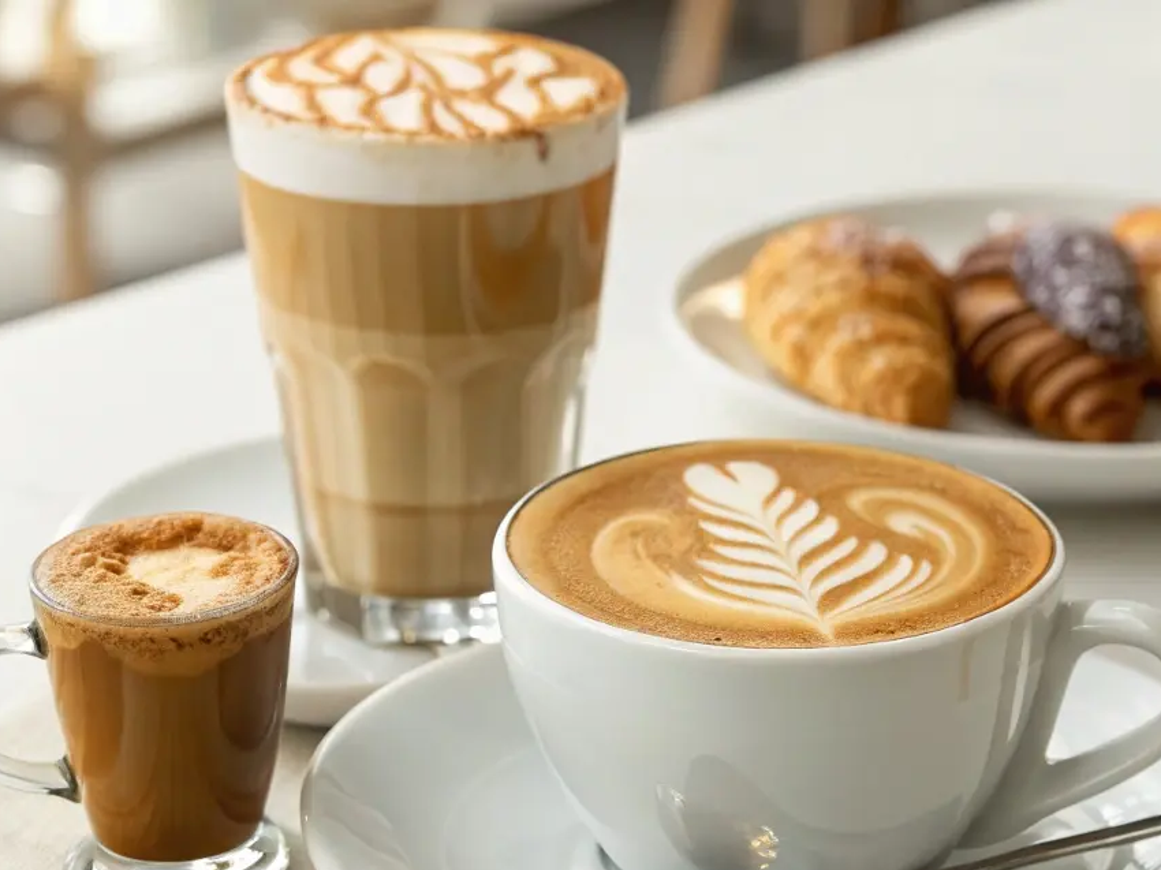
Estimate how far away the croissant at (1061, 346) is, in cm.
80.9
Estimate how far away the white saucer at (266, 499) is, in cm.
75.6
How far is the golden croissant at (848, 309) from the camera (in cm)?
83.5
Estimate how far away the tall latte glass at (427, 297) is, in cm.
70.8
